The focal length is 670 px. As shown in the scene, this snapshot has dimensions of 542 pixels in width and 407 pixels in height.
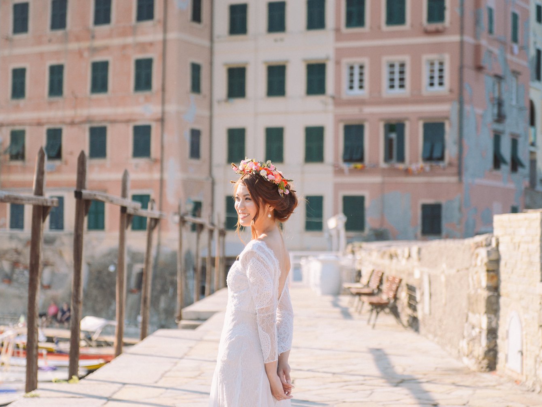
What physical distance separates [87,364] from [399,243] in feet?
29.7

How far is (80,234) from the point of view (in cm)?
753

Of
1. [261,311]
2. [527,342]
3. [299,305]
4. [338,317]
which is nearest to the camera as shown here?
[261,311]

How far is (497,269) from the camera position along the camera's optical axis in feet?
22.0

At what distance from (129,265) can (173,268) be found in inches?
76.9

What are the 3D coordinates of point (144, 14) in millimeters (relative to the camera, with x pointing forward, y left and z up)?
(30146, 5712, 8485)

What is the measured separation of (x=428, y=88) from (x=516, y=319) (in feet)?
77.9

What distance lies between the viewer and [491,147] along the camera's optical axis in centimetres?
3007

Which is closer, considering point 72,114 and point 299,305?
point 299,305

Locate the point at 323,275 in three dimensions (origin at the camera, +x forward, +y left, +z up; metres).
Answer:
(16.73, -1.29, -1.79)

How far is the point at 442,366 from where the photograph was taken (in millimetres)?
7330

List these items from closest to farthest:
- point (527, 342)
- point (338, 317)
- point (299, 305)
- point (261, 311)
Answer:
point (261, 311), point (527, 342), point (338, 317), point (299, 305)

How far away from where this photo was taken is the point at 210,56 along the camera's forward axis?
101ft

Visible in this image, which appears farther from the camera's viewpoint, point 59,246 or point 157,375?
point 59,246

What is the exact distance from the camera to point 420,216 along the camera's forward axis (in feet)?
94.2

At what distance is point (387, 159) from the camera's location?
2909 cm

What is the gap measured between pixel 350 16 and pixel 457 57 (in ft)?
16.3

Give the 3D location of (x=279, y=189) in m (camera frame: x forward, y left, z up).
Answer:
(3.39, -0.04, 0.07)

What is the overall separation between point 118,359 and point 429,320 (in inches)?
174

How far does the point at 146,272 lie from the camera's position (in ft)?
36.8

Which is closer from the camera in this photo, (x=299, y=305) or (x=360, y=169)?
(x=299, y=305)

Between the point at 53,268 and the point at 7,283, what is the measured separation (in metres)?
2.50

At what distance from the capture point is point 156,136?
29.6m
